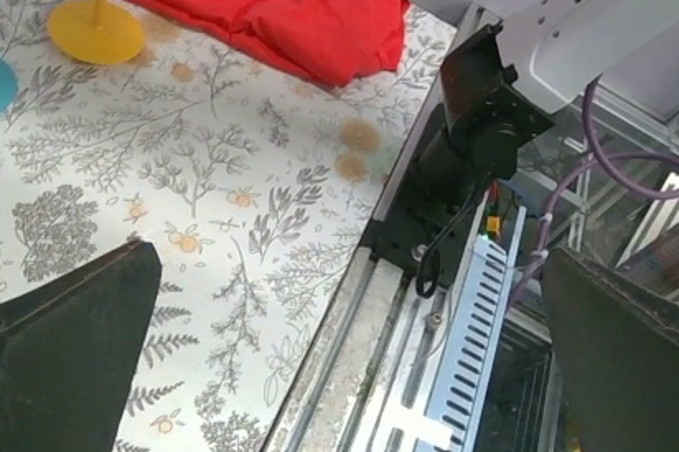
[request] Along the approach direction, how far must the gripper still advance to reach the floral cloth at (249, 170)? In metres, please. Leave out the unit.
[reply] 0.249
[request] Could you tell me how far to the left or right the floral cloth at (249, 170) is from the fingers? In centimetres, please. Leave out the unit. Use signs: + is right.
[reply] -8.1
